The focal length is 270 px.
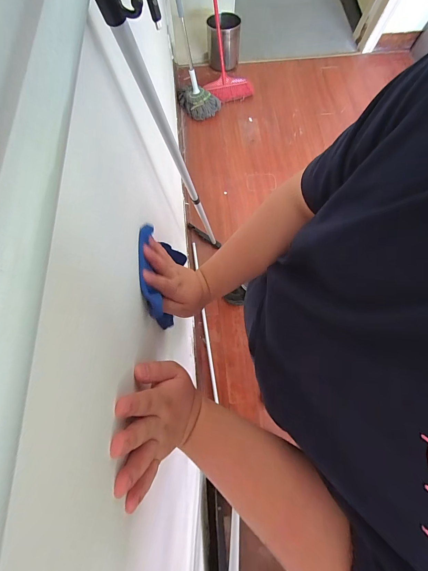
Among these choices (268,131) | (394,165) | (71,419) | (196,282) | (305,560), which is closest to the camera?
(394,165)

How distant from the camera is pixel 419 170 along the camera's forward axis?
7.75 inches

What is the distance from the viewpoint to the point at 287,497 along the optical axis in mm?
334

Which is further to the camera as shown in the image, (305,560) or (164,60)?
(164,60)

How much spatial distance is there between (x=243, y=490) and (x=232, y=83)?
1.929 m

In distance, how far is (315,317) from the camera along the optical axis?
11.57 inches

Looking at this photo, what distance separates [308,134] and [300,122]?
93mm

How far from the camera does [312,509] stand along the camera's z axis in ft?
1.055

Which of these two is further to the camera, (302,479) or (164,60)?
(164,60)

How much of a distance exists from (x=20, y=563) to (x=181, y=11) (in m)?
2.034

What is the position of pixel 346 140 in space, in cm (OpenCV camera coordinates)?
(15.2, -16.9, 28.4)

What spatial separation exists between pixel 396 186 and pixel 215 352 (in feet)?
4.070

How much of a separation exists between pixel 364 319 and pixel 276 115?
5.693 ft

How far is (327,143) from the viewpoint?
155.0 centimetres

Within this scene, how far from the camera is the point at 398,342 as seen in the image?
216 millimetres

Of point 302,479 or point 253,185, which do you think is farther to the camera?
point 253,185

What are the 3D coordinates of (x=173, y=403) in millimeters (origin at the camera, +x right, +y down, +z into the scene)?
(-45, 125, 342)

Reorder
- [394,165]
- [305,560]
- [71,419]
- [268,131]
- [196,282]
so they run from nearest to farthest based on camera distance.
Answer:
[394,165] < [305,560] < [196,282] < [71,419] < [268,131]

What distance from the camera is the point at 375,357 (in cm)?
23.2

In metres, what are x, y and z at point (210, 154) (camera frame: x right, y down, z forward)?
(-0.019, -0.822, 1.543)

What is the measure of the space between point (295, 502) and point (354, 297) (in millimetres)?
225

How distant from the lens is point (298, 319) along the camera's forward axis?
0.317m

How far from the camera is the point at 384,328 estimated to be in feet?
0.742
